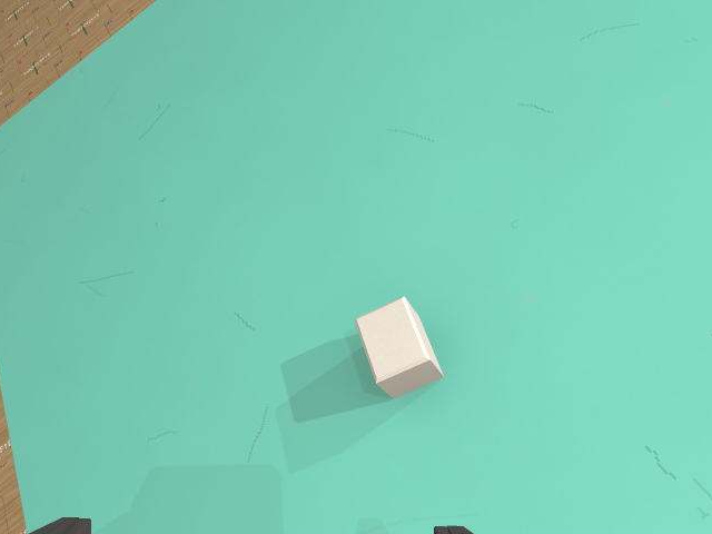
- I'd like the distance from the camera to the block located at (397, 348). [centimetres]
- 19 cm
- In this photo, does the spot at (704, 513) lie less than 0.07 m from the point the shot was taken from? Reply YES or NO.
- NO
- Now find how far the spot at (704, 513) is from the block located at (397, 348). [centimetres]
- 9 cm
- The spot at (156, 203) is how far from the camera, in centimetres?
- 29 cm
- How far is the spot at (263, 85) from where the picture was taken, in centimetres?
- 30 cm
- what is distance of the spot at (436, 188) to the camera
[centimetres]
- 23 cm
